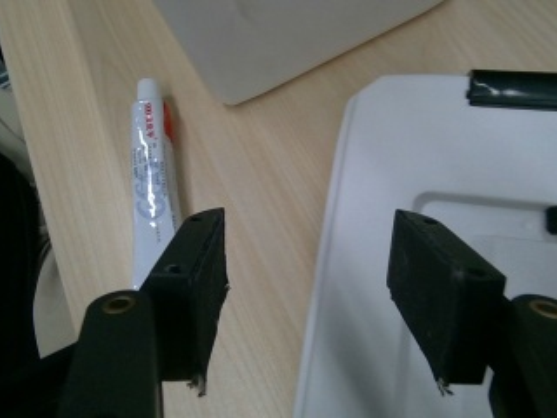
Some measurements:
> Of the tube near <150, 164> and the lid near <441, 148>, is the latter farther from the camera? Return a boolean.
false
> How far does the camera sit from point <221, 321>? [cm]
Looks like 18.9 cm.
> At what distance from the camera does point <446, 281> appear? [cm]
It's 7.4 cm away.
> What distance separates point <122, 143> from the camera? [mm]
Around 235 mm.
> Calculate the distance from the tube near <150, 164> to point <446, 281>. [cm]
approx 16.9 cm
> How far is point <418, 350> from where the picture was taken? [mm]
The depth is 148 mm.
